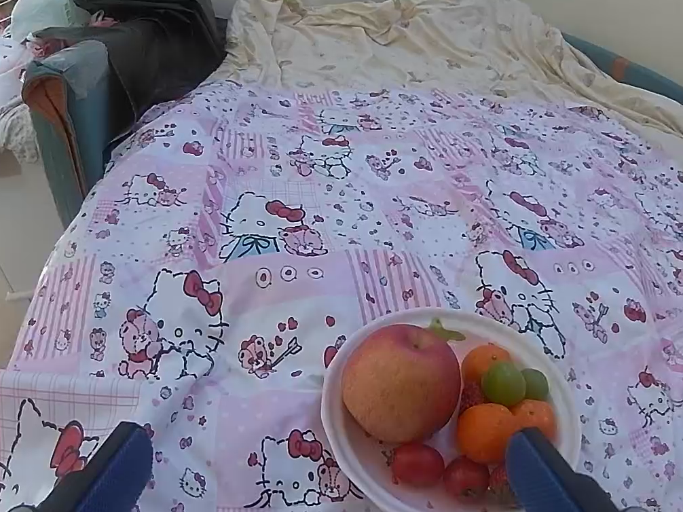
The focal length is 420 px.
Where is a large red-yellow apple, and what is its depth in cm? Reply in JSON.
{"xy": [402, 379], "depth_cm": 24.6}
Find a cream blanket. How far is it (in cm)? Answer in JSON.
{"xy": [451, 42], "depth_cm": 116.4}
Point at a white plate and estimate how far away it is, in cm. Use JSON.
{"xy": [360, 455], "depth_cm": 26.3}
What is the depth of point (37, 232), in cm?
71.5
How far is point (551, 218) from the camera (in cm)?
48.1
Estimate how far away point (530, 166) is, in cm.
57.9
